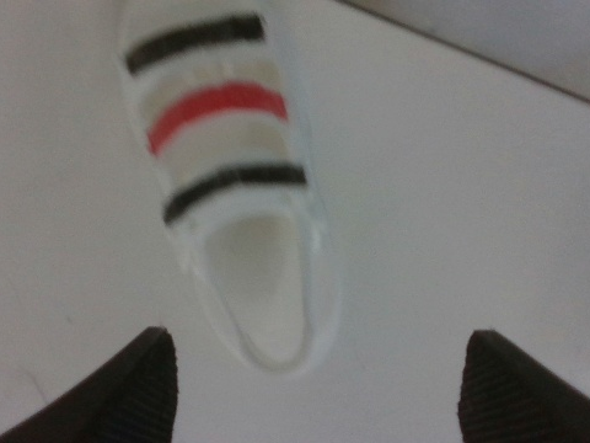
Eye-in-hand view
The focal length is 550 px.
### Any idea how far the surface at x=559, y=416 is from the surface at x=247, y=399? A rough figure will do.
134 mm

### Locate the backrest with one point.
I'd need a view that shows the backrest, and this one doesn't.

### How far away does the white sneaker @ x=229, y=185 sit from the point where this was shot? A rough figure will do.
Approximately 144 mm.

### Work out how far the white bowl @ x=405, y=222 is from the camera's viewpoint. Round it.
I can't find the white bowl in this picture.

